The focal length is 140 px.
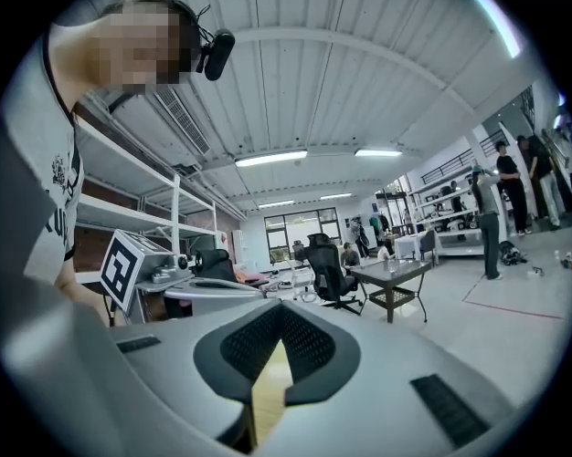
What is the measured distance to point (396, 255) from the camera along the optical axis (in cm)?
241.0

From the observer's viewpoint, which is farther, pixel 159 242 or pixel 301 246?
pixel 301 246

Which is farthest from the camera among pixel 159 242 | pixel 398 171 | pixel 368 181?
pixel 368 181

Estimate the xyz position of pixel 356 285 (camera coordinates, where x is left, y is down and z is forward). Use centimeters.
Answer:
(-81.8, 66.4, 142.4)

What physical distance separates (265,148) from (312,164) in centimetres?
120.4

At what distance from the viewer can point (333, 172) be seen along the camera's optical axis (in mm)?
3389

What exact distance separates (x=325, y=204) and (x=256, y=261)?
2993 millimetres

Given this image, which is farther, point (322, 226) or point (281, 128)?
point (322, 226)

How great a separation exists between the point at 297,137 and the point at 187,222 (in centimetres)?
232.4

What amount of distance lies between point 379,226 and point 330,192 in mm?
2129

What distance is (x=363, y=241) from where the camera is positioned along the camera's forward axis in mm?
4143

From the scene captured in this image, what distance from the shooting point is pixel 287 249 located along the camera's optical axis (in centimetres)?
437.9

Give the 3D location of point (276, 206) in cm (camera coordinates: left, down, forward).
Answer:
(31.8, -72.8, 451.7)

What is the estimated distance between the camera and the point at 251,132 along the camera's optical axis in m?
1.761

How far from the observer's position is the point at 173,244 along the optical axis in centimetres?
101.9

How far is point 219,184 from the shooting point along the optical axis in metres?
3.028

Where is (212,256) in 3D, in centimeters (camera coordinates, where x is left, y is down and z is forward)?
(60.2, 23.2, 103.5)

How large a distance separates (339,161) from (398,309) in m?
2.993

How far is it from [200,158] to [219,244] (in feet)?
5.052

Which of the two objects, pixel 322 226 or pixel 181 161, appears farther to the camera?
pixel 322 226

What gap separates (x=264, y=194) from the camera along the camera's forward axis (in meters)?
3.879

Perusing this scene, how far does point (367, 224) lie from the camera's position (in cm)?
444.1

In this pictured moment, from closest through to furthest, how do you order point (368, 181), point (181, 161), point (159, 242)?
point (159, 242) < point (181, 161) < point (368, 181)
